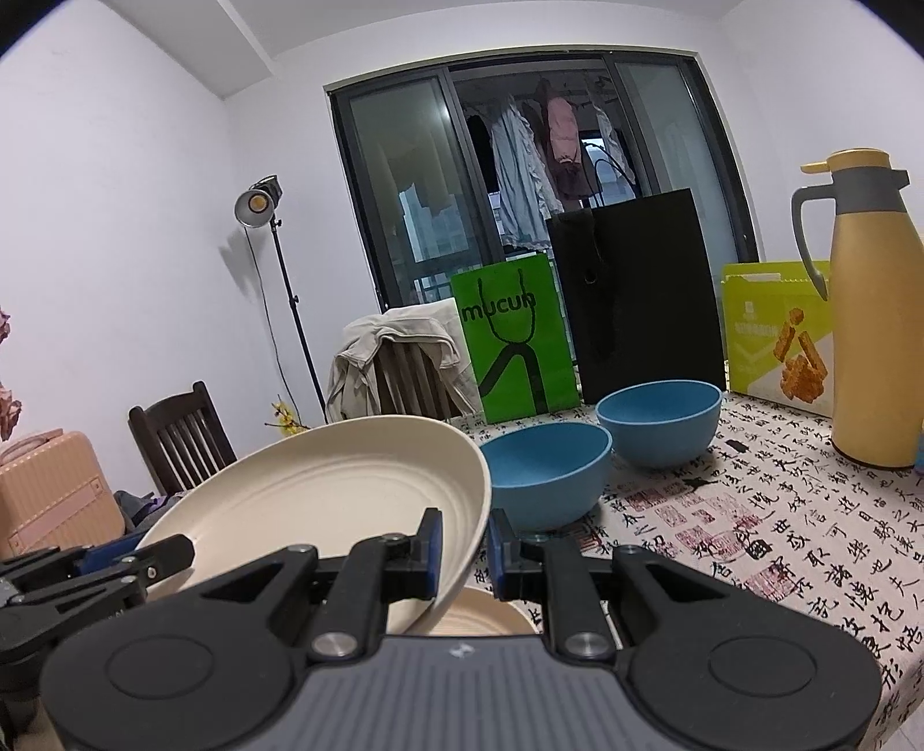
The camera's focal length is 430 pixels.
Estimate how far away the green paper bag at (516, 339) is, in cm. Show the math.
Physical size ≈ 17.2 cm
Opposite edges: (469, 352), (564, 327)
Apparent size = √((564 − 469)² + (352 − 327)²) = 98 px
Depth = focal length × physical size ÷ apparent size = 430 × 17.2 ÷ 98 = 75.5 cm
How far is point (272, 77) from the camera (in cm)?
169.2
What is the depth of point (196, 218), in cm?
143.6
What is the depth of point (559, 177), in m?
2.64
